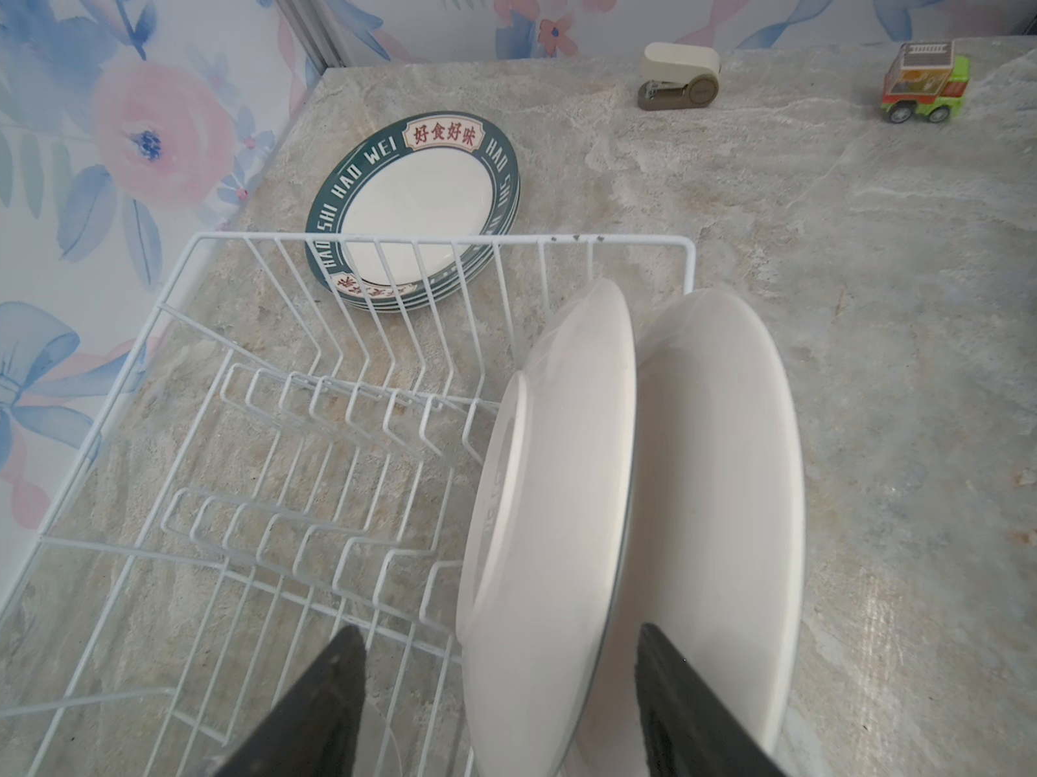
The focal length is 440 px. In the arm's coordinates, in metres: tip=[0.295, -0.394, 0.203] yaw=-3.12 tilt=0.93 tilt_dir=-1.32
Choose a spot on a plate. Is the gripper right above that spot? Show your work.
Plate: at (571, 519)
Where the gripper would land: (586, 624)
Gap right in the picture ≈ 0.018 m (as if seen from straight overhead; perspective puts the point's pixel left of the landing spot)
Gap up in the picture ≈ 0.027 m
Picture right, in the arm's axes = (cos(yaw), sin(yaw)) = (cos(-3.12), sin(-3.12)) = (-1.000, -0.022)
Picture up, in the arm's axes = (-sin(yaw), cos(yaw)) = (0.022, -1.000)
Move = gap right × picture right + gap up × picture up = 0.018 × (-1.000, -0.022) + 0.027 × (0.022, -1.000) = (-0.017, -0.027) m
New position = tip + move = (0.295, -0.394) + (-0.017, -0.027) = (0.278, -0.421) m
Distance to move = √((-0.017)² + (-0.027)²) = 0.032 m
Lined up (within 0.02 m)? 0.032 ≥ 0.02, so no
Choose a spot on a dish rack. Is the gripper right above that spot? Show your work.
Dish rack: at (265, 516)
Where the gripper would land: (586, 624)
Gap right in the picture ≈ -0.243 m
Gap up in the picture ≈ 0.072 m
Picture right, in the arm's axes = (cos(yaw), sin(yaw)) = (cos(-3.12), sin(-3.12)) = (-1.000, -0.022)
Picture up, in the arm's axes = (-sin(yaw), cos(yaw)) = (0.022, -1.000)
Move = gap right × picture right + gap up × picture up = -0.243 × (-1.000, -0.022) + 0.072 × (0.022, -1.000) = (0.245, -0.067) m
New position = tip + move = (0.295, -0.394) + (0.245, -0.067) = (0.540, -0.461) m
Distance to move = √(0.245² + (-0.067)²) = 0.254 m
Lined up (within 0.02 m)? 0.254 ≥ 0.02, so no
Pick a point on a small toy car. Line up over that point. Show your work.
Small toy car: at (926, 79)
Where the gripper would land: (586, 624)
Gap right in the picture ≈ 0.262 m
Gap up in the picture ≈ 0.316 m
Picture right, in the arm's axes = (cos(yaw), sin(yaw)) = (cos(-3.12), sin(-3.12)) = (-1.000, -0.022)
Picture up, in the arm's axes = (-sin(yaw), cos(yaw)) = (0.022, -1.000)
Move = gap right × picture right + gap up × picture up = 0.262 × (-1.000, -0.022) + 0.316 × (0.022, -1.000) = (-0.255, -0.322) m
New position = tip + move = (0.295, -0.394) + (-0.255, -0.322) = (0.040, -0.716) m
Distance to move = √((-0.255)² + (-0.322)²) = 0.411 m
Already lined up (within 0.02 m)? 0.411 ≥ 0.02, so no
